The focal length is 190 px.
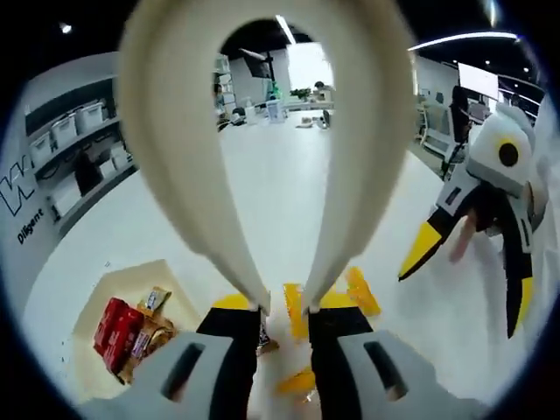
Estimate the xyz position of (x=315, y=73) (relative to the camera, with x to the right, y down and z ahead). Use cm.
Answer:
(68.7, -299.2, 320.5)

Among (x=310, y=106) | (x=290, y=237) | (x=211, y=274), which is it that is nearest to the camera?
(x=211, y=274)

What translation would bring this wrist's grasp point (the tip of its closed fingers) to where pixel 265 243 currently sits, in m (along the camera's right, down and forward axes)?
(-0.019, -0.011, 0.086)

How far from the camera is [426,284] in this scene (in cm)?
12.7

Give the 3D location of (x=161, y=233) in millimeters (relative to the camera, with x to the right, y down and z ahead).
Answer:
(-199, 38, 252)

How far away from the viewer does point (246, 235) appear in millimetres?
226

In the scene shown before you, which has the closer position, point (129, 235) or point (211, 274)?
point (211, 274)

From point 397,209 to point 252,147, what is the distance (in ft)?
1.601

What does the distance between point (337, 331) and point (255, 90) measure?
4467mm

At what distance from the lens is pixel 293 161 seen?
16.33 inches

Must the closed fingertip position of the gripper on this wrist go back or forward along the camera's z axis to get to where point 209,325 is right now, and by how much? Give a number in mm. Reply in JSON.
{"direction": "back", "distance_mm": 57}

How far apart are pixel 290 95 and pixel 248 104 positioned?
2681 millimetres

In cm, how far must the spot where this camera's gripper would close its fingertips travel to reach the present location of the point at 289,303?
3.4

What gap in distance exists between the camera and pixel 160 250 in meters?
0.217

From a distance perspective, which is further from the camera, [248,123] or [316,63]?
[316,63]

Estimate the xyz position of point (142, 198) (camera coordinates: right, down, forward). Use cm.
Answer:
(-38.4, -3.1, 39.2)

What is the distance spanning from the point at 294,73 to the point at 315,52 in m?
0.753

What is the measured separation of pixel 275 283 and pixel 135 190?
1.921ft

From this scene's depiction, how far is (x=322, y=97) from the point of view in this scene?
282.6 cm

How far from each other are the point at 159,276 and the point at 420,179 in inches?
17.12

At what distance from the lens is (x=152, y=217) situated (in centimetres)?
29.7

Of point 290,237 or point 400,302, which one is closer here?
point 400,302

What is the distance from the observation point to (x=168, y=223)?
0.891ft

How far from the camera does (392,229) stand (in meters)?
0.196

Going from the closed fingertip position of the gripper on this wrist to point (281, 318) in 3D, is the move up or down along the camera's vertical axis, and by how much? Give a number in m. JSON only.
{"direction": "down", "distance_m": 0.039}

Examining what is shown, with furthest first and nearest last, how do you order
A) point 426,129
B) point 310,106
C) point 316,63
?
point 316,63 > point 310,106 > point 426,129

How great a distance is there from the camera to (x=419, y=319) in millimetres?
103
